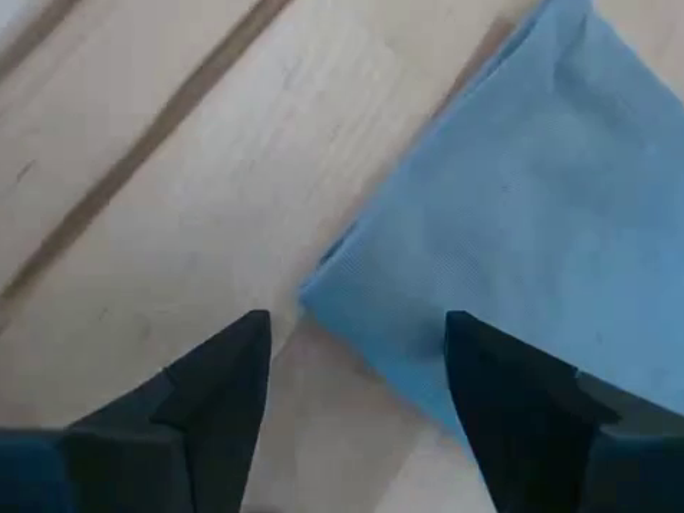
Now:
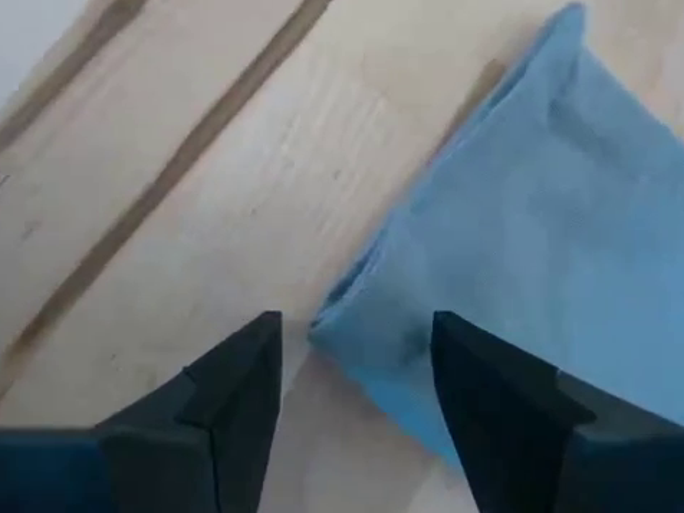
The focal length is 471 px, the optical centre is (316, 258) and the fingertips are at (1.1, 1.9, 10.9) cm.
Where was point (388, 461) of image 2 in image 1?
[381, 420]
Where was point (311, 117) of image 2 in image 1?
[315, 63]
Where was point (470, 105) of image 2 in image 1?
[477, 61]
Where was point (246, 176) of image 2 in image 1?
[247, 123]
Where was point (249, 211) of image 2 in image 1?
[248, 162]
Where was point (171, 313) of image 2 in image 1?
[166, 266]
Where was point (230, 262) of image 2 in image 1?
[226, 215]
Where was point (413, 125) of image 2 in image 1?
[419, 77]
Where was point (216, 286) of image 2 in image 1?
[211, 242]
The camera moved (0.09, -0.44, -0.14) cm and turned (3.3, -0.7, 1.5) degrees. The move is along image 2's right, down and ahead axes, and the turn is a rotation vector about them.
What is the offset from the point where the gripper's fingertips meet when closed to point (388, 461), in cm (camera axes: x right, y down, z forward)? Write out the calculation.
Same point in image 1: (381, 420)
Lens distortion: small, but there's too little parallax to triangulate reliably
Estimated depth: about 10.8 cm
Right of the camera = (x - centre x) * depth / focal length = (388 - 316) * 10.8 / 471 = 1.7 cm
Down from the camera = (y - centre y) * depth / focal length = (461 - 258) * 10.8 / 471 = 4.7 cm
Offset = (right, down, depth) - fingertips = (1.7, 4.7, 10.8) - (1.1, 1.9, 10.9) = (0.6, 2.8, -0.1) cm
If I closed now, would that point be between the fingertips? no
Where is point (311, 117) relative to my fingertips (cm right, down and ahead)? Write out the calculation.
Same point in image 1: (315, 63)
Lens distortion: small
Without the rotation = (315, 63) rotated by (-3.3, 0.7, -1.5) degrees = (316, 94)
Parallax in y = 94 - 117 = -23 px
Pixels from centre = 94 - 258 = -164 px
Depth = (focal length * move down - pixels from centre * move ahead) / parallax = (471 * (-0.44) - (-164) * (-0.14)) / (-23) = (-207.24 - 22.96) / (-23) = -230.2 / (-23) = 10.0 cm
Right of the camera = (x - centre x) * depth / focal length = (311 - 316) * 10.0 / 471 = -0.1 cm
Down from the camera = (y - centre y) * depth / focal length = (117 - 258) * 10.0 / 471 = -3.0 cm
Offset = (right, down, depth) - fingertips = (-0.1, -3.0, 10.0) - (1.1, 1.9, 10.9) = (-1.2, -4.9, -0.9) cm
If I closed now, would that point be between the fingertips? no
